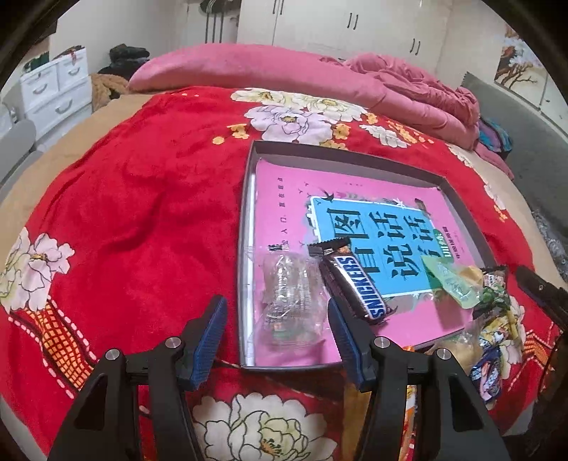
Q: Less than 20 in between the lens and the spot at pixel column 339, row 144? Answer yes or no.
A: yes
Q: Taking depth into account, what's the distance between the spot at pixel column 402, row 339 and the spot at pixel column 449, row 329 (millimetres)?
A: approximately 64 mm
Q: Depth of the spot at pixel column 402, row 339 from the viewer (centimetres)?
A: approximately 14.4 cm
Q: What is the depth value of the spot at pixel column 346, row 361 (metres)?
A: approximately 0.079 m
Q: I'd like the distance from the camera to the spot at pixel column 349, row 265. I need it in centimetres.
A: approximately 15.8 cm
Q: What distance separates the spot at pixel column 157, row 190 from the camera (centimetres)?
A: approximately 19.3 cm
